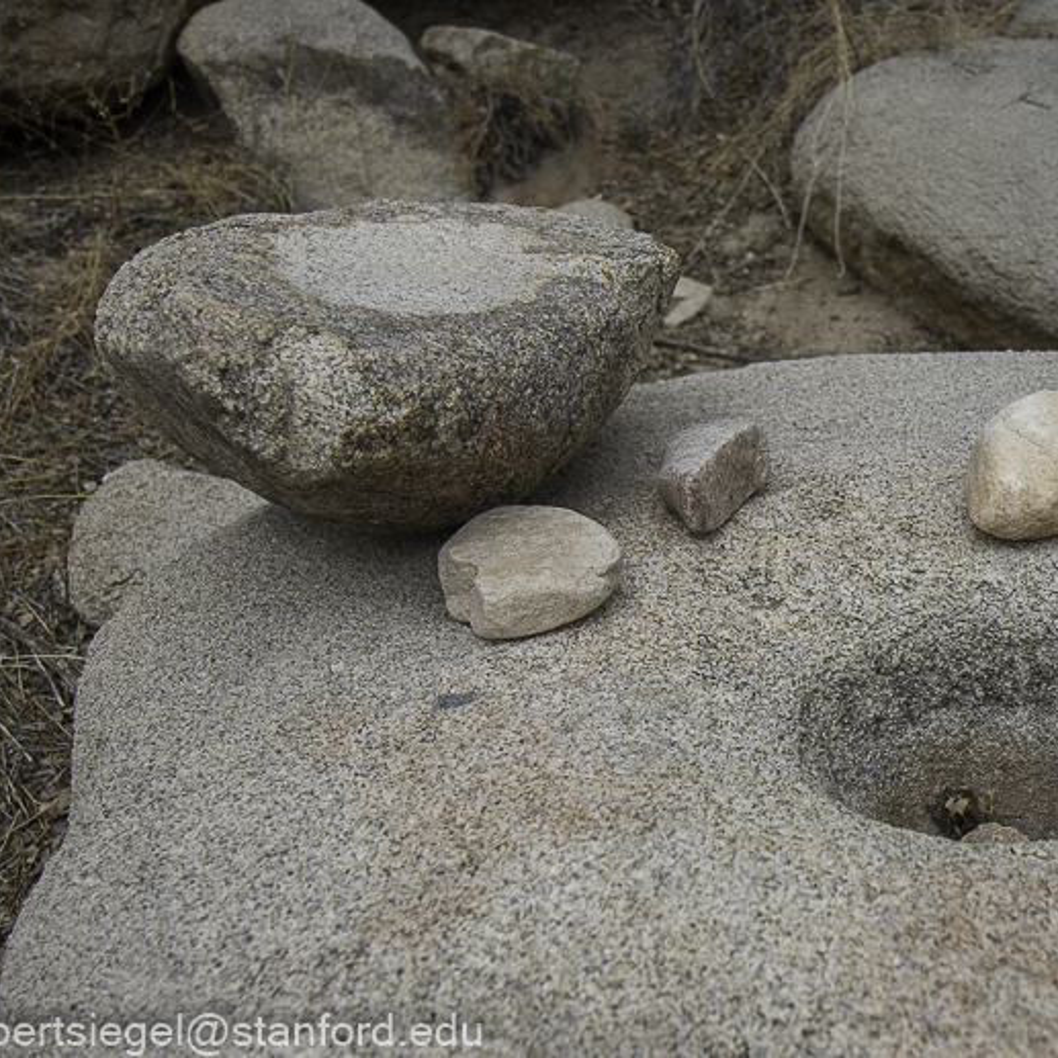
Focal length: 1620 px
<question>Need depth of the mortar hole in rock near (989, 733) from the camera. Answer in mm. Leave out the unit.</question>
<answer>884</answer>
<question>please estimate depth for the flat gray stone near (387, 350)
Answer in mm. Leave out the unit.</question>
<answer>824</answer>
<question>How far is it from the flat gray stone near (387, 350) over to the white rounded stone near (1056, 463) in mm? Leave out the unit.</question>
<answer>361</answer>
<question>How far is the white rounded stone near (1056, 463) from where the picture was taken in mm? Leave out the unit.</question>
<answer>884</answer>
<question>Distance, the mortar hole in rock near (989, 733) to the spot at (506, 402) in mm? Leave out the unit.</question>
<answer>316</answer>
<question>How far off is the spot at (1026, 659) from whoever took this picture in mm? Leave out the unit.</question>
<answer>868</answer>
<question>How far away does the spot at (956, 774) sit from the point where this was shot in mm? Leave out the unit.</question>
<answer>885</answer>
